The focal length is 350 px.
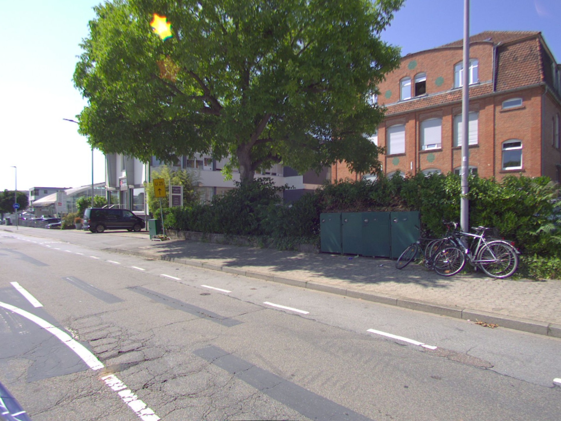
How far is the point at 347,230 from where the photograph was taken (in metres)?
10.4

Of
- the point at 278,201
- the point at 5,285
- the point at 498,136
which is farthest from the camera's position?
the point at 498,136

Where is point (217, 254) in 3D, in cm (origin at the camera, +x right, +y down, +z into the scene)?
(-222, 150, 1220)

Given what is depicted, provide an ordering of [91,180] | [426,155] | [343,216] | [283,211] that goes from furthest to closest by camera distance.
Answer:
[91,180]
[426,155]
[283,211]
[343,216]

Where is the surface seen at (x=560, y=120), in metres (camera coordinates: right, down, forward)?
(23.10, -7.22, 29.80)

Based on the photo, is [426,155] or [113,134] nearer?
[113,134]

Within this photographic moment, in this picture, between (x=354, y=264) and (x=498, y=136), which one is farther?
(x=498, y=136)

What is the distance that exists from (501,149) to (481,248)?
853 inches

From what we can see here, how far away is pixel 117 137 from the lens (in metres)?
12.9

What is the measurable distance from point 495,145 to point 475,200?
69.7 ft

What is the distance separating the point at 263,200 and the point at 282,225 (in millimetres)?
2059

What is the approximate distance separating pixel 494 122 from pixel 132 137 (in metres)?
24.6

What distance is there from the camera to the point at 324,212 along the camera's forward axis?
11.3 metres

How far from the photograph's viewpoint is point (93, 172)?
1239 inches

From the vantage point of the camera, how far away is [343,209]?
11.0 metres

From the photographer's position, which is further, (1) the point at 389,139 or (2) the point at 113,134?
(1) the point at 389,139

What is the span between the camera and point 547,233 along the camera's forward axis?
7139 mm

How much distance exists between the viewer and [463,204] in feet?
26.3

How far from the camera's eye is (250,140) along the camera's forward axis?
1535 cm

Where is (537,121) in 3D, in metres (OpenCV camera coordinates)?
(16.92, -5.72, 23.71)

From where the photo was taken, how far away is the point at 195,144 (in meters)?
14.9

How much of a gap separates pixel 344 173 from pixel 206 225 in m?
21.7

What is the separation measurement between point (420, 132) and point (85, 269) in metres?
27.3
